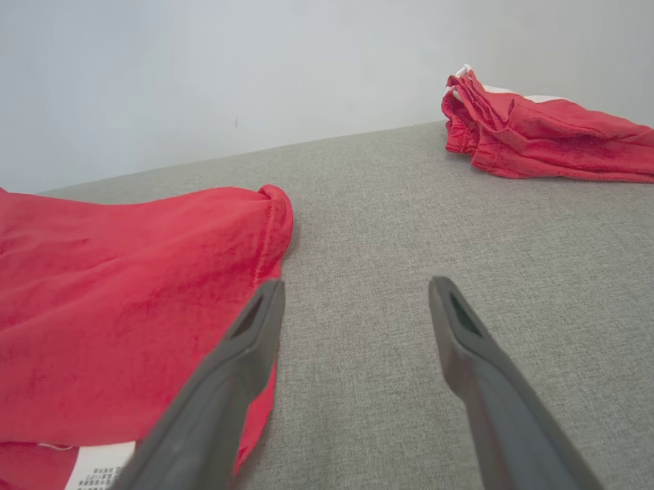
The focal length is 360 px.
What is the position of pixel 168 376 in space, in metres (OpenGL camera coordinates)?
(-0.074, -0.062, -0.178)

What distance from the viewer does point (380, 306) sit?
20.4cm

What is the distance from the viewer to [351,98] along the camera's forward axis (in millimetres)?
571

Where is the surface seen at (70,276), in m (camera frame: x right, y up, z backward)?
(-0.146, -0.018, -0.221)

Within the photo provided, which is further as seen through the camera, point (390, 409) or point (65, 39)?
point (65, 39)

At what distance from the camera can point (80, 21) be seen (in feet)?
1.687

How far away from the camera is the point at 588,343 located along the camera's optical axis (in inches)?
6.45

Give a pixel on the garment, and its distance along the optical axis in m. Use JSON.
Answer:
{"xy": [60, 302], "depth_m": 0.207}

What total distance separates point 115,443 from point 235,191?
0.566ft

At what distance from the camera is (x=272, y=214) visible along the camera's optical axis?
24.2 cm

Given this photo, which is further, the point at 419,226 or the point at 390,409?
the point at 419,226

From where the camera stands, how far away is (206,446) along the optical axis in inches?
2.56

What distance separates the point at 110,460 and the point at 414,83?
22.59 inches

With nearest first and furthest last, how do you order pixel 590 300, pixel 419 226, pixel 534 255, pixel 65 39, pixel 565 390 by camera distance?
pixel 565 390 < pixel 590 300 < pixel 534 255 < pixel 419 226 < pixel 65 39

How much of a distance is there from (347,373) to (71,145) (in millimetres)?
643

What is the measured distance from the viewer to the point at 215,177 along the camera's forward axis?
1.256ft

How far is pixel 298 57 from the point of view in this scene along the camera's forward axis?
539mm

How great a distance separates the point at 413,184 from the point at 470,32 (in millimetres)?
369
